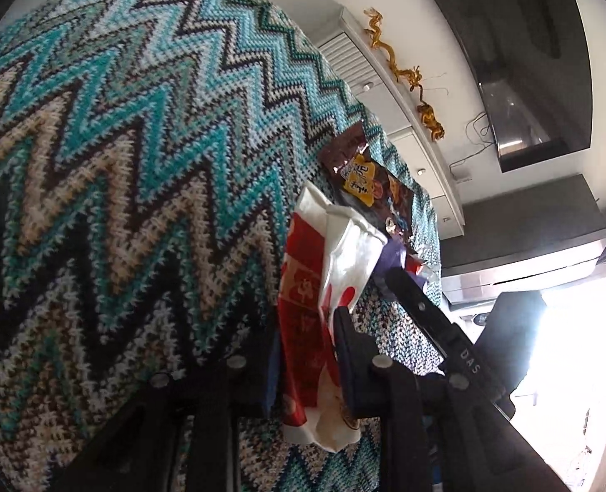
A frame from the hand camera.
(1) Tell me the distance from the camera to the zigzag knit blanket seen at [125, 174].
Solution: approximately 8.5 cm
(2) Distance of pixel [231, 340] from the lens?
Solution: approximately 11.0 cm
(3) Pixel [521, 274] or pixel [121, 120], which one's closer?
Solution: pixel [121, 120]
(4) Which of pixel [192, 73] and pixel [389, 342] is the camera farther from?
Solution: pixel [389, 342]
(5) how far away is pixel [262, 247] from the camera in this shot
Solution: approximately 13.6 cm
